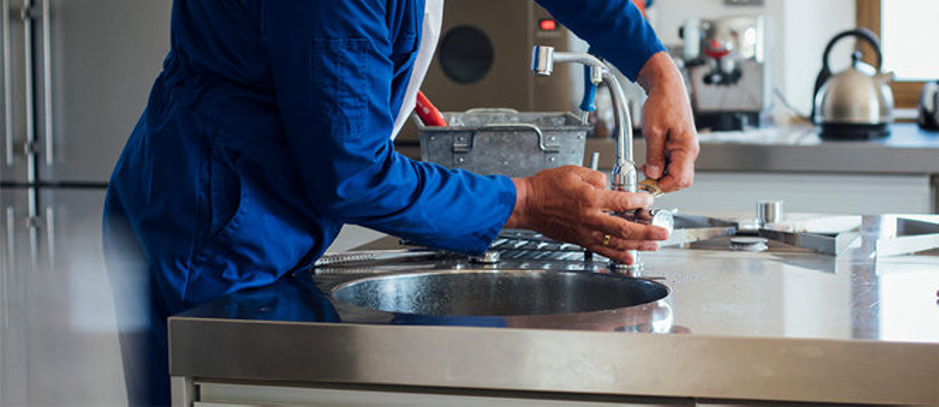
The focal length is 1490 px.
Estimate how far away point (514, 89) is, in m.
3.927
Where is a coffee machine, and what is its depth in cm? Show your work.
Pixel: (728, 71)
Opposite edges: (721, 19), (736, 129)
Apparent size = √((736 - 721)² + (129 - 19)²) = 111 px
True size ≈ 29.8 cm
Distance from the camera = focal length · true size / apparent size = 1490 · 29.8 / 111 = 400.0 cm
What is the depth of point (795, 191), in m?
3.509
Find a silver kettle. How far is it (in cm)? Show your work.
Pixel: (853, 95)
Opposite edges: (849, 139), (860, 28)
Apparent size = √((860 - 849)² + (139 - 28)²) = 112 px
True size ≈ 27.6 cm
Distance from the camera = focal length · true size / apparent size = 1490 · 27.6 / 112 = 367.2 cm
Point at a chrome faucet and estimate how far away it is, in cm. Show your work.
Pixel: (620, 125)
Opposite edges: (574, 54), (639, 269)
Apparent size = √((639 - 574)² + (269 - 54)²) = 225 px
True size ≈ 30.1 cm
Distance from the camera = focal length · true size / apparent size = 1490 · 30.1 / 225 = 199.3 cm
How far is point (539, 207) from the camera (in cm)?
187.8
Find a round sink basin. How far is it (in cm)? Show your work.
Pixel: (499, 293)
Opposite edges: (333, 293), (666, 293)
Apparent size = 666 - 333 = 333 px
True size ≈ 45.4 cm
Distance from the camera = focal length · true size / apparent size = 1490 · 45.4 / 333 = 203.1 cm
